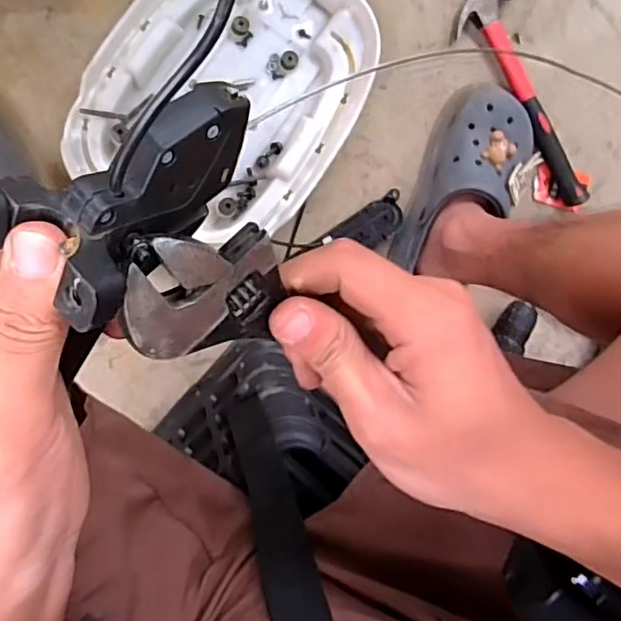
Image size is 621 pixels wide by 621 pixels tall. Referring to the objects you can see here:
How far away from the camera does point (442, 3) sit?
0.669 meters

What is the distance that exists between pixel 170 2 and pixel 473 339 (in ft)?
1.816

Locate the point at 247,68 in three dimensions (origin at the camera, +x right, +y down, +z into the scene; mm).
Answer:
(-72, -277, 638)

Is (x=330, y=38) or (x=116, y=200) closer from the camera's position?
(x=116, y=200)

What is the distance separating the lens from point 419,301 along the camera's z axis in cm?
21.4

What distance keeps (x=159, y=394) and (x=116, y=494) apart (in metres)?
0.342

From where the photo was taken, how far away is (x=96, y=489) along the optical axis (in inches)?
12.77

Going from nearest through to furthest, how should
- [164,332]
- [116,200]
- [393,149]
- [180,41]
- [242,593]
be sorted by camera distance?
[116,200] < [164,332] < [242,593] < [180,41] < [393,149]

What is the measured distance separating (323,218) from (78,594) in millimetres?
477

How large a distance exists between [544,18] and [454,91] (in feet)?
0.515

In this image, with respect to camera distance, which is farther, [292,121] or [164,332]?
[292,121]

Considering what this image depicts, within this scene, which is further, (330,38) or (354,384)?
(330,38)

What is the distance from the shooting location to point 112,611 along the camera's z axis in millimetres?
315

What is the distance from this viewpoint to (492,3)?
0.668 metres

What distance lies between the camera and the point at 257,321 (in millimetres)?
219

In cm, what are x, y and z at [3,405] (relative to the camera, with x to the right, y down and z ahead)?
(-8.3, 2.5, 16.1)

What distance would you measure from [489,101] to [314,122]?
0.196m

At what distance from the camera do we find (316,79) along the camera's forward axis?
64.4 centimetres

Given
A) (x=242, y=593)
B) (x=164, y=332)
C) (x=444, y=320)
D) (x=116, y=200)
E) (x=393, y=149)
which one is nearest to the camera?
(x=116, y=200)

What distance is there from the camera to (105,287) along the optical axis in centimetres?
15.4

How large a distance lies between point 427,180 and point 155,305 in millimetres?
543

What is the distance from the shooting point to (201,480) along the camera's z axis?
454mm

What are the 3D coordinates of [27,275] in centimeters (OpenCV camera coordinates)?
(-7.9, -1.0, 16.1)
